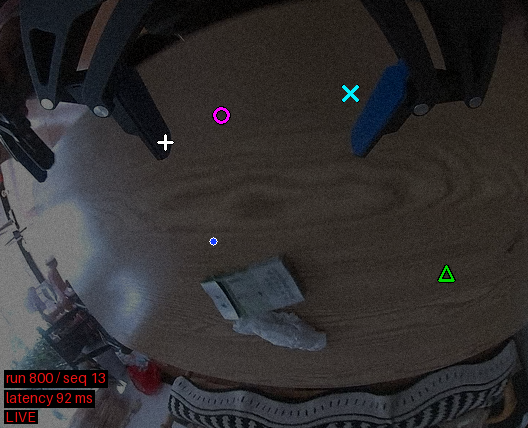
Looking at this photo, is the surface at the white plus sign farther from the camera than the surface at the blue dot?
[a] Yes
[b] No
[b] No
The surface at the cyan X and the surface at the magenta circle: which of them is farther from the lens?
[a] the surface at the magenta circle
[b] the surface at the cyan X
[a] the surface at the magenta circle
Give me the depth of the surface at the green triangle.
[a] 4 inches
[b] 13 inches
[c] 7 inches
[c] 7 inches
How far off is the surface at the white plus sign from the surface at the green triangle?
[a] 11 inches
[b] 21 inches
[a] 11 inches
